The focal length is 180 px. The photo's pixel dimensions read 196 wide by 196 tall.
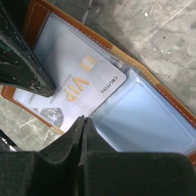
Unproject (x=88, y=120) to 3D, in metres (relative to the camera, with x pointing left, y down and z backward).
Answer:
(0.008, 0.017, -0.134)

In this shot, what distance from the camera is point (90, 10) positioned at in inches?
5.45

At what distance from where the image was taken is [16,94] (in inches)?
6.59

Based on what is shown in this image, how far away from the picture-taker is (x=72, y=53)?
130 mm

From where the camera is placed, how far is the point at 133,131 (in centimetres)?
13.9

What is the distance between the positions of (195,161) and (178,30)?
88mm

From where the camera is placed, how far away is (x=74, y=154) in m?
0.08

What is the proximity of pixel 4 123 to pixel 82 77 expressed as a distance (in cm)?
16.4

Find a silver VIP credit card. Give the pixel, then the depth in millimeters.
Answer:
(78,77), 138 millimeters

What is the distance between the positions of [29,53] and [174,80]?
9.7cm

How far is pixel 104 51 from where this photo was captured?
0.12m

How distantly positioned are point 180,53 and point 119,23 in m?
0.05

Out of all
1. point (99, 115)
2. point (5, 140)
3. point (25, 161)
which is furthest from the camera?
point (5, 140)

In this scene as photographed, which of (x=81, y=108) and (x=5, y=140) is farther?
(x=5, y=140)

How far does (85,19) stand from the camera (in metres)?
0.14

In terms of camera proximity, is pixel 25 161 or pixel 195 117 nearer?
pixel 25 161

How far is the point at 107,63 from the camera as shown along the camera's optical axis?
5.01 inches

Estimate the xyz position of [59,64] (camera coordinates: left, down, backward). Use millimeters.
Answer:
(30, -25, -137)
